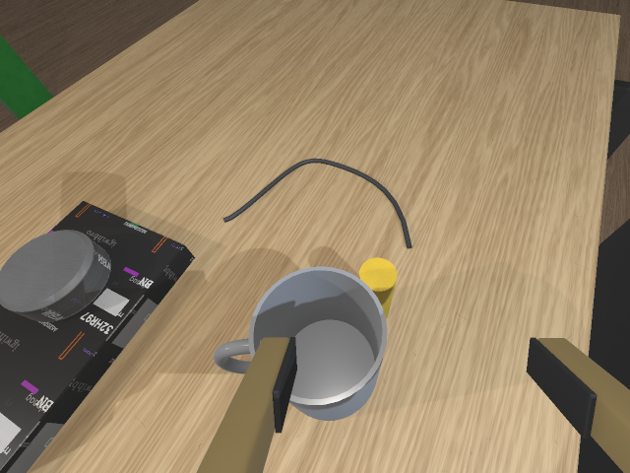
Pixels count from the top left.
Input: What's the depth to the spot at pixel [554, 189]? A rough figure will do. Use a full sentence.
Output: The spot at pixel [554, 189] lies at roughly 373 mm from the camera.
Input: distance camera the cylinder near [380, 280]
A rough figure will do. Use a full sentence.
Output: In this image, the depth of the cylinder near [380, 280] is roughly 252 mm.
Input: Now find how far the book near [31, 367] is from the can near [53, 276]. A rough figure will do. Use a full sentence.
Output: The distance from the can near [53, 276] to the book near [31, 367] is 79 mm.
Input: The mug near [323, 339] and the spot at pixel [367, 160]: which of them is farther from the lens? Use a full sentence.
Output: Given the mug near [323, 339] and the spot at pixel [367, 160], the farther one from the lens is the spot at pixel [367, 160].
Input: Report the depth value at the book near [31, 367]. A rough figure will do. Use a full sentence.
Output: In this image, the depth of the book near [31, 367] is roughly 299 mm.
